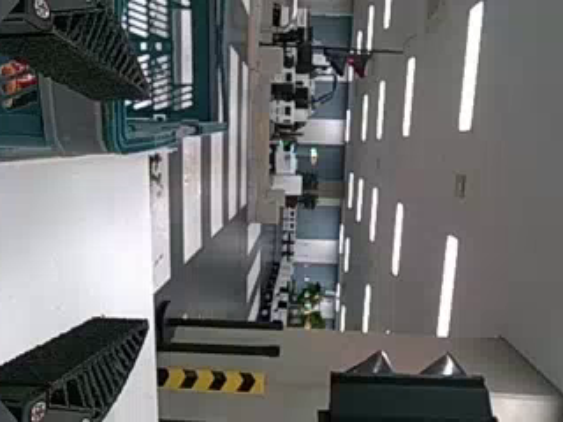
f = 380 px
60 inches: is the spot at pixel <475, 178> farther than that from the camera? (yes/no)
yes

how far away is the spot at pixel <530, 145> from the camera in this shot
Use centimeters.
281.4 centimeters

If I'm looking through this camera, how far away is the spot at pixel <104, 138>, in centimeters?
21.6 centimeters

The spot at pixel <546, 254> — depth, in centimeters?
257.1 centimeters

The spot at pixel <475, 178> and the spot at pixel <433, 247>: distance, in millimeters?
1315 millimeters

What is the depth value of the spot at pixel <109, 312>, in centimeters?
54.4 centimeters

